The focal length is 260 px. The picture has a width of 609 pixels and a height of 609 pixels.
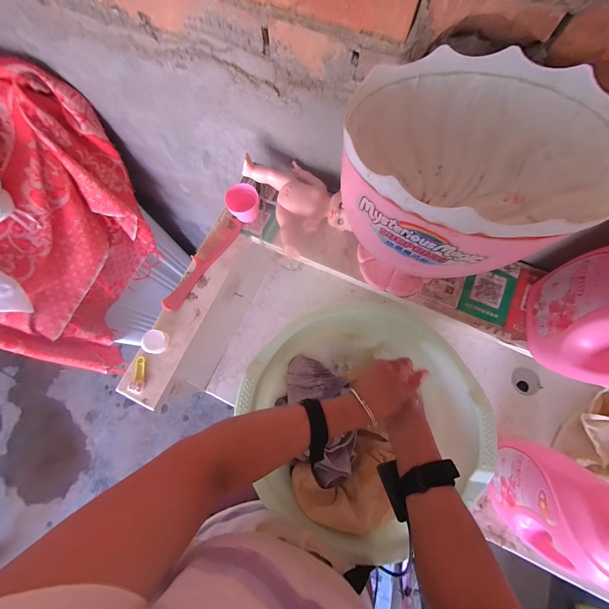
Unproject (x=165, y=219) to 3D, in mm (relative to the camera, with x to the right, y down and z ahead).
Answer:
(-574, -350, 1090)

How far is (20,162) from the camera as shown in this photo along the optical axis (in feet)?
1.908

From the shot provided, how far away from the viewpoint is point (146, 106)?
1.763ft

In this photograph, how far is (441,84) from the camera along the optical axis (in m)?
0.276

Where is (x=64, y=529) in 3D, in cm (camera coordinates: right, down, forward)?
(-18.3, 17.2, 20.2)

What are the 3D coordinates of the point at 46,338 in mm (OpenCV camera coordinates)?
(-729, 97, 747)

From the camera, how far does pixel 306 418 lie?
34.1cm

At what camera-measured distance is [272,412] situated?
1.109 ft

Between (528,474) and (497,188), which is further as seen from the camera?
(528,474)

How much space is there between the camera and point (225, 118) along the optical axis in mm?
477

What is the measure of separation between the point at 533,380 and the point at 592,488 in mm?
273

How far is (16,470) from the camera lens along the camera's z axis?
1.363 meters

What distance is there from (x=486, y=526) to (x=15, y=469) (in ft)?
6.821

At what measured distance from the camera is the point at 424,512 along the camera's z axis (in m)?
0.318

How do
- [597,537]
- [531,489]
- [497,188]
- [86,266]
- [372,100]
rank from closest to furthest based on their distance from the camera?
1. [372,100]
2. [497,188]
3. [597,537]
4. [531,489]
5. [86,266]

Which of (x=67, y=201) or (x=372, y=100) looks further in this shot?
(x=67, y=201)

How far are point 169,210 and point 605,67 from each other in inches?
45.67

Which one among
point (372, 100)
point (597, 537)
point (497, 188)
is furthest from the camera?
point (597, 537)

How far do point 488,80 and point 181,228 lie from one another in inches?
44.49

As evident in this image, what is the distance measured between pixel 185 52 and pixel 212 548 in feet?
2.063

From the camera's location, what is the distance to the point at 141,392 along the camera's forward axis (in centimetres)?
44.0

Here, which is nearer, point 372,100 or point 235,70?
point 372,100

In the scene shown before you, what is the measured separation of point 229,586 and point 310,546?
0.209 meters
